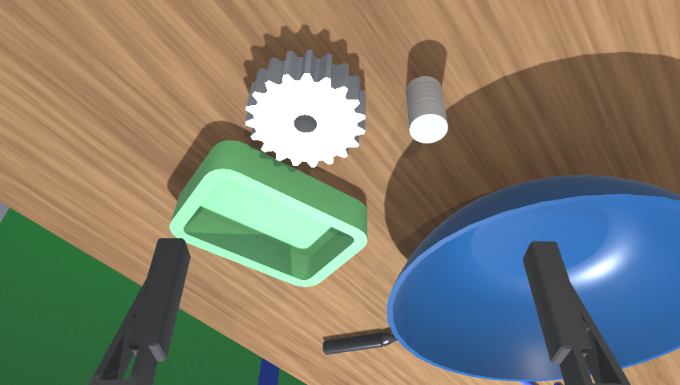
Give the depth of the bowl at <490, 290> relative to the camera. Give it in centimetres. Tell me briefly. 33.4 centimetres, roughly.
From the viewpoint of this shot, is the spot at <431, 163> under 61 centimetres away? Yes.
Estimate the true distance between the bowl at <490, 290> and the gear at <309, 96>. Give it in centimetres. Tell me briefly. That's roughly 19.0 centimetres.
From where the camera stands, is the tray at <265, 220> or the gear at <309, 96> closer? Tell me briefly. Looks like the gear.
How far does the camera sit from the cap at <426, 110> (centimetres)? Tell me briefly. Roughly 21.1 centimetres from the viewpoint.
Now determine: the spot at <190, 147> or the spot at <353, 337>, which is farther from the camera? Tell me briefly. The more distant is the spot at <353, 337>.
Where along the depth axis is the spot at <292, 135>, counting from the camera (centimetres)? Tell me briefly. Roughly 23.2 centimetres from the viewpoint.
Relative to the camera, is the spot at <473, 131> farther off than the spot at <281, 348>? No.
